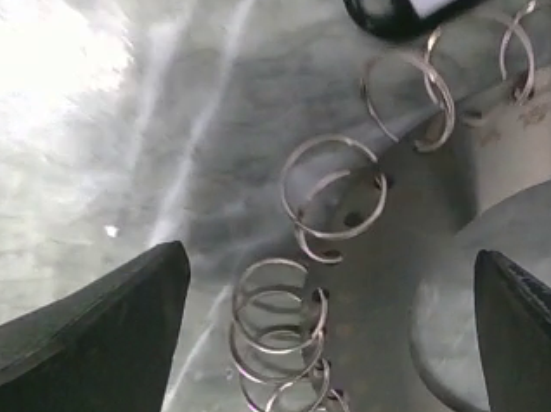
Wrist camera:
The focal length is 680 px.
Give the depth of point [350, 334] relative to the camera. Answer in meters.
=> 0.176m
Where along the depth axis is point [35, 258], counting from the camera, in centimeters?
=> 16.7cm
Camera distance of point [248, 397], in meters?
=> 0.187m
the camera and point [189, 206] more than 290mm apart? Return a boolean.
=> False
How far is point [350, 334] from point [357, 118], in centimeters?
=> 6.0cm
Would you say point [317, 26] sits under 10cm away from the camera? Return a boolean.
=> False
